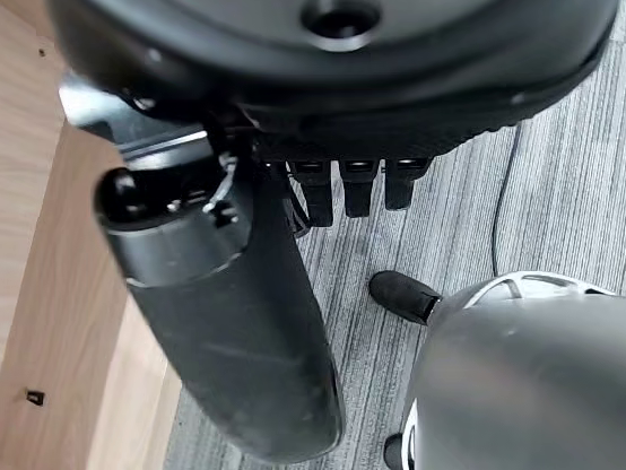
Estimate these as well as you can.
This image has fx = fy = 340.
distance from camera to the point at (426,162)?
A. 10.2 cm B. 4.7 cm C. 47.3 cm D. 21.9 cm
A
What's the depth of the point at (488,0) in this frame?
A. 4.0 cm B. 2.1 cm
A
How far are the point at (488,0) and the point at (426,162) from each other?
A. 2.9 cm B. 6.3 cm
B
What's the depth of the point at (601,107) in this frame?
A. 101.9 cm B. 193.1 cm C. 53.8 cm
C
How far are the point at (36,40) and the point at (42,283) from each other?
A. 18.2 cm B. 83.5 cm C. 178.7 cm D. 39.0 cm
D
Depth estimate for the point at (36,40), please.
A. 56.1 cm B. 143.0 cm C. 89.6 cm
A
What's the distance to the point at (588,257) from the camera position?
A. 51.3 cm B. 102.6 cm
A
does the camera sit more than 80 cm from the point at (40,57)
A. No B. Yes
A
